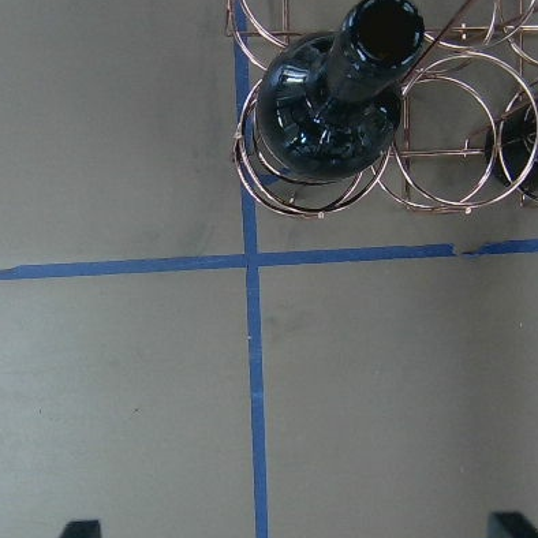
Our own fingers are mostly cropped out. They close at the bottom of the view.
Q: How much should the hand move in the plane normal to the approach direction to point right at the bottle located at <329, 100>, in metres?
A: right by 0.025 and up by 0.133
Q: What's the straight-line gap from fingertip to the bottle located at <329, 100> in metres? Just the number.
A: 0.184
